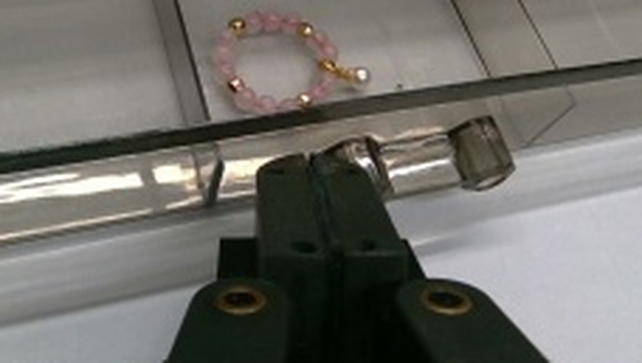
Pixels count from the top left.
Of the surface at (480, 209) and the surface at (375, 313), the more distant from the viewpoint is the surface at (480, 209).
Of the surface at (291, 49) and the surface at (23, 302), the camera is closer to the surface at (23, 302).
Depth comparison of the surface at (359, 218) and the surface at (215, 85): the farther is the surface at (215, 85).
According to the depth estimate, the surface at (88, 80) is 12 centimeters from the camera.
